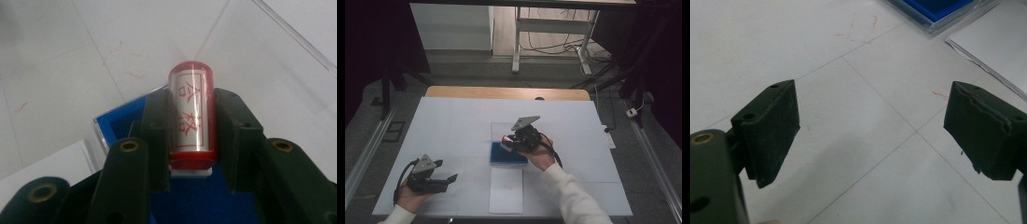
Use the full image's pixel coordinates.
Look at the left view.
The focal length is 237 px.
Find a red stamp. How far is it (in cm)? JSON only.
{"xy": [190, 109], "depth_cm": 9.6}
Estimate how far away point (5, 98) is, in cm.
20.8
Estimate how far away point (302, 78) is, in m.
0.22
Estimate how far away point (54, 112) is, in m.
0.20
